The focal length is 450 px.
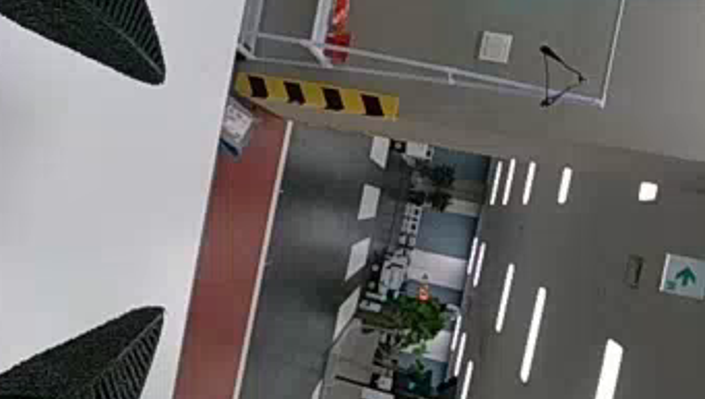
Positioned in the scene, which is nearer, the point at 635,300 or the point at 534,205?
the point at 635,300

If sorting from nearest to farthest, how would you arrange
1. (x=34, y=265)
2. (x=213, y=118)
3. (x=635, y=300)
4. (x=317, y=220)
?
(x=34, y=265), (x=213, y=118), (x=635, y=300), (x=317, y=220)

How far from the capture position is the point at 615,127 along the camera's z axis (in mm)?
1819

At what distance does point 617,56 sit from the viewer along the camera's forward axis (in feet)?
5.981

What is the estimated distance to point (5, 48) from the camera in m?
0.232

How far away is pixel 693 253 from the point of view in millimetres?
2848

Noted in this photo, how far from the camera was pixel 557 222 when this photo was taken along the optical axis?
6003 mm

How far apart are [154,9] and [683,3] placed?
85.00 inches

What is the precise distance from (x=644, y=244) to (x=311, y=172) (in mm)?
2684

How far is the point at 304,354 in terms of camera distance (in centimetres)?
487.0

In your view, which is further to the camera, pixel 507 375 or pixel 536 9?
pixel 507 375

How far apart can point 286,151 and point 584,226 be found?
3.596m

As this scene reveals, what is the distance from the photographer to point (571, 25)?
1859 mm

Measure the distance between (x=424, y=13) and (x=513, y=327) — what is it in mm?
6296

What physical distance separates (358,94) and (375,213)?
6147mm

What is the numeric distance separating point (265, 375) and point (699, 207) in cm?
332.5

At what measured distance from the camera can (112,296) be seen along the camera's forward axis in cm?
36.1

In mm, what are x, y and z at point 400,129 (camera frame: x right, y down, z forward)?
(243, -363, 2314)

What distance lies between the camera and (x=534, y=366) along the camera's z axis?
561.4cm

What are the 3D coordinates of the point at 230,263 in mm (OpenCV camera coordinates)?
(-711, 372, 2592)

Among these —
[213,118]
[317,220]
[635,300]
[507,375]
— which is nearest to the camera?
[213,118]

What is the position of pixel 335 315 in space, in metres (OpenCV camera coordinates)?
(-0.237, 1.624, 6.307)

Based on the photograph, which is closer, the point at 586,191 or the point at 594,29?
the point at 594,29
